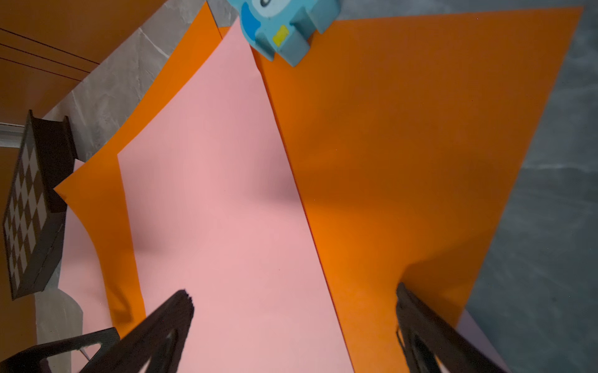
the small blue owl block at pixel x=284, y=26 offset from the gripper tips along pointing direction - 7.4 cm.
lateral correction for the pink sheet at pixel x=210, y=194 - Left.
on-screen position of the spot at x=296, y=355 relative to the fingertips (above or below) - Below.
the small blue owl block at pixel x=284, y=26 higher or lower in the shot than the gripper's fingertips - Higher.
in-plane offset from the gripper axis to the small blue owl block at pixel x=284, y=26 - Left: 0.6 cm / up: 10.8 cm.
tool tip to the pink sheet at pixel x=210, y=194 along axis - 8.3 cm.
